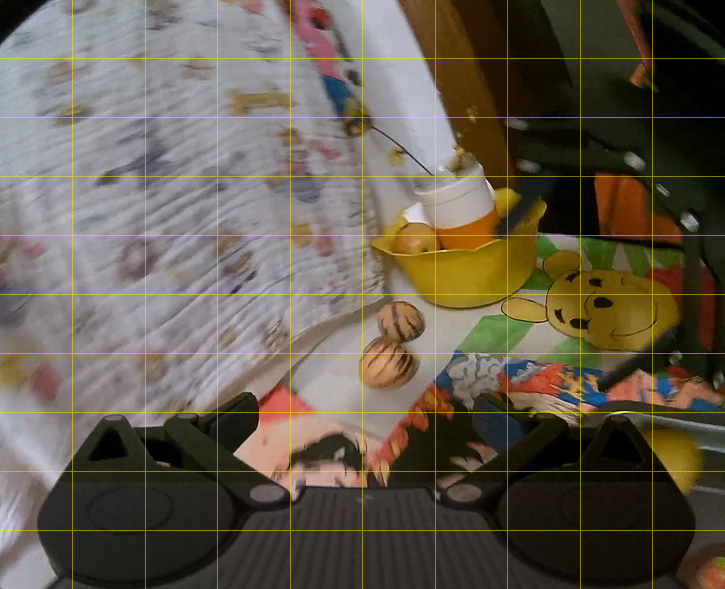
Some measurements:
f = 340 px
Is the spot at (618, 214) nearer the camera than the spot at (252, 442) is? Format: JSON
{"result": false}
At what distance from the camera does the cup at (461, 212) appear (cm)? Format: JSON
{"result_cm": 34.3}
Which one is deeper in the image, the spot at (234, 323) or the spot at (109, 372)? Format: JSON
{"result": "spot at (234, 323)"}
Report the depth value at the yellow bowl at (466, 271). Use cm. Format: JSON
{"result_cm": 33.7}
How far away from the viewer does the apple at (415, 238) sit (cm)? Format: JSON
{"result_cm": 37.8}
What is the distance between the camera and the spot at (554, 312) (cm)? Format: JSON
{"result_cm": 33.2}
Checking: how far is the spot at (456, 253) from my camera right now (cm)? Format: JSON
{"result_cm": 31.8}
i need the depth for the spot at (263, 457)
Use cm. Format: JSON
{"result_cm": 30.8}
